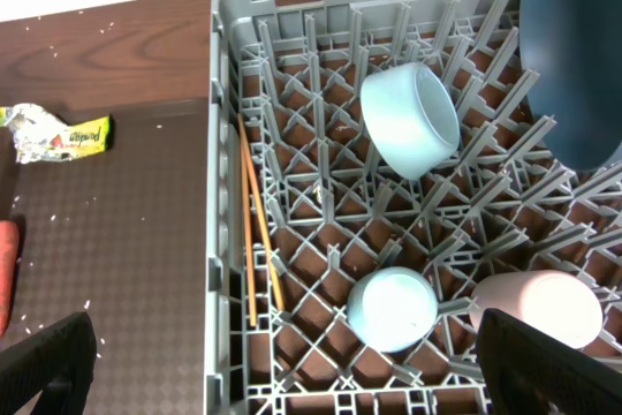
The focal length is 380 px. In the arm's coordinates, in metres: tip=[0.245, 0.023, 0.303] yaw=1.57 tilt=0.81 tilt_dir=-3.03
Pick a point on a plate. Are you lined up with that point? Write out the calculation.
Plate: pixel (597, 75)
Where the gripper would land if lowered vertically: (323, 350)
Error right in the image: about 0.258 m
Error up in the image: about 0.232 m
Image right, in the arm's axes = (cos(yaw), sin(yaw)) = (cos(1.57), sin(1.57)) = (0.001, 1.000)
Image up, in the arm's axes = (-sin(yaw), cos(yaw)) = (-1.000, 0.001)
Move = error right * image right + error up * image up = 0.258 * (0.001, 1.000) + 0.232 * (-1.000, 0.001) = (-0.232, 0.258) m
Target = tip + move = (0.245, 0.023) + (-0.232, 0.258) = (0.013, 0.281) m
Distance to move = sqrt((-0.232)^2 + 0.258^2) = 0.347 m
Lined up (within 0.02 m)? 0.347 >= 0.02, so no
